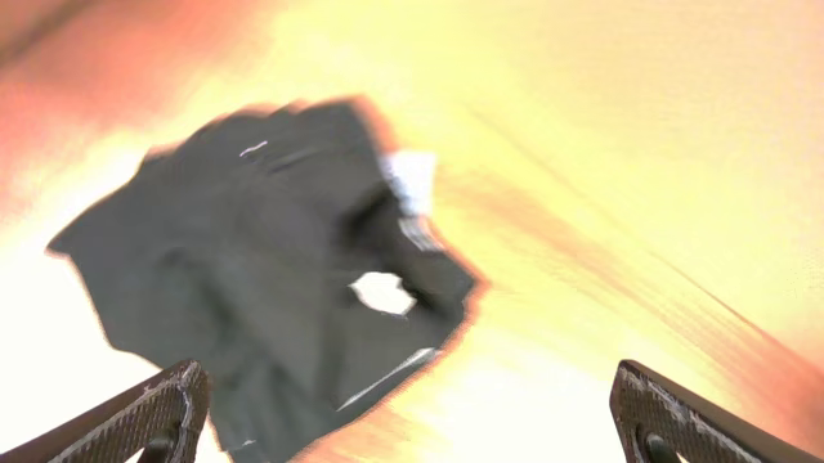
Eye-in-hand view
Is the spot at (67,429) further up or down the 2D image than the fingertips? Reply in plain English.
In the 2D image, the spot at (67,429) appears further down.
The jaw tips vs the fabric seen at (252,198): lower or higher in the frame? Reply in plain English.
In the frame, the jaw tips appear lower than the fabric seen at (252,198).
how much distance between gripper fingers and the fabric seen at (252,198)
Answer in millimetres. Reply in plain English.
The fabric seen at (252,198) is 194 millimetres away.
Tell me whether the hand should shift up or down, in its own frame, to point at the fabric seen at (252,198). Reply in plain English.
The gripper should go down.
